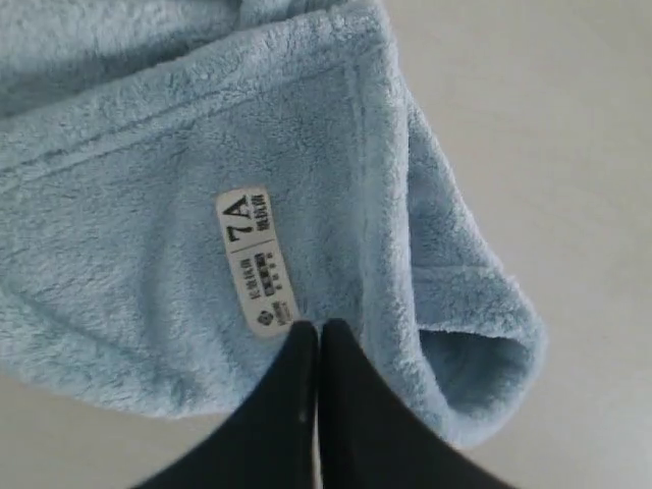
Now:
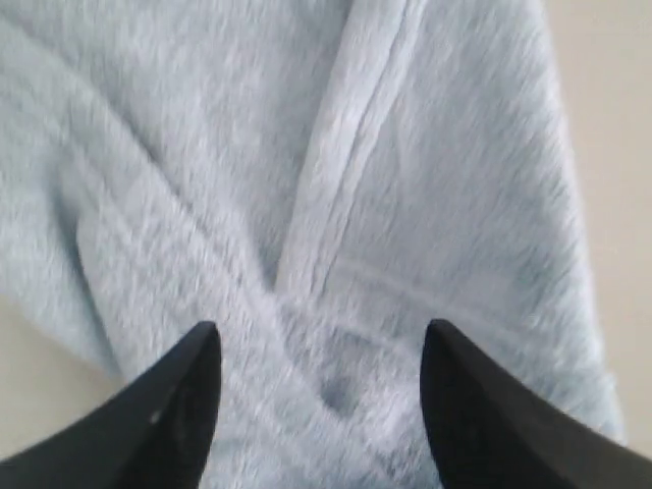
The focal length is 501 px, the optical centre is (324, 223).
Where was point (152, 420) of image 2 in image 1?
on the gripper
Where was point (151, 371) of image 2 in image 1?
on the gripper
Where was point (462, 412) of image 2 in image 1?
on the gripper
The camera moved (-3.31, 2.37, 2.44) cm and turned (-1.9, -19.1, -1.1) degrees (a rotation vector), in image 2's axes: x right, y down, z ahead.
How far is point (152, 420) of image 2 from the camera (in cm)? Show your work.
Same point in image 1: it moves with the camera, so can't triangulate
Depth by eye ≈ 7.5 cm
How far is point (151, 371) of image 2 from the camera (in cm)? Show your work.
Same point in image 1: it moves with the camera, so can't triangulate
Depth by eye ≈ 9.1 cm
